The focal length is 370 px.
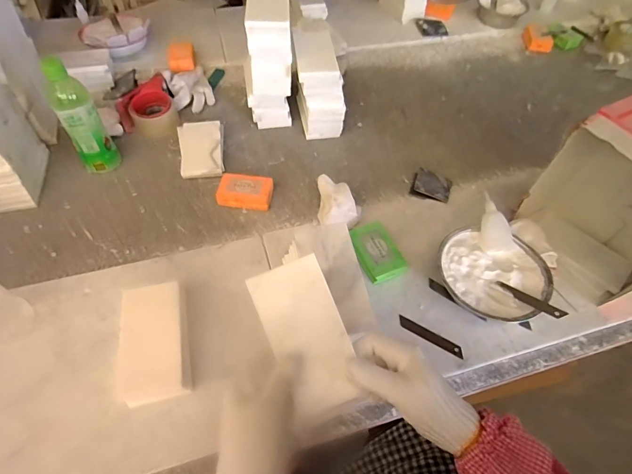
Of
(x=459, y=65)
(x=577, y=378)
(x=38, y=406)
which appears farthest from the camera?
(x=577, y=378)

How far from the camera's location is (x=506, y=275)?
22.08 inches

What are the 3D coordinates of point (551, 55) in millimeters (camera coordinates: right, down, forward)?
(688, -530, 1084)

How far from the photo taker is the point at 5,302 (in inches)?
19.15

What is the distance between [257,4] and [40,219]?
1.776 ft

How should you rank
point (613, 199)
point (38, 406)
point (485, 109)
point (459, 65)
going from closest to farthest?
point (38, 406) → point (613, 199) → point (485, 109) → point (459, 65)

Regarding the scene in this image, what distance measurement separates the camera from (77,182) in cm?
71.1

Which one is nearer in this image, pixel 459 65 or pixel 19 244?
pixel 19 244

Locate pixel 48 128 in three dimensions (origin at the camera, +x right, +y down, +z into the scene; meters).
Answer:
(-0.548, -0.222, 0.760)

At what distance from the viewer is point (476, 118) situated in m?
0.888

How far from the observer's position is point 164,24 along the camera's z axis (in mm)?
1066

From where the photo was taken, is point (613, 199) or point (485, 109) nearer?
point (613, 199)

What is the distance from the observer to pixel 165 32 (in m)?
1.048

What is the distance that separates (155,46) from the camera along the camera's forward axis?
1.011 metres

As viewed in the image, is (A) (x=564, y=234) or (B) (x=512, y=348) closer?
(B) (x=512, y=348)

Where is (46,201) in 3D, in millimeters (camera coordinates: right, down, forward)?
(-497, -65, 683)

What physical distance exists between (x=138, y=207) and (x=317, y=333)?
470 mm

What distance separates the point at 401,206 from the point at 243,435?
495 mm

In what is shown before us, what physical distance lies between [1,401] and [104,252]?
0.781 ft

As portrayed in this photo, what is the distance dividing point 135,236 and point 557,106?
1008mm

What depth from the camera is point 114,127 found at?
774 millimetres

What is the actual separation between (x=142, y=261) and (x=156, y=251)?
0.088 feet

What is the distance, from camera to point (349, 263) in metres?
0.486
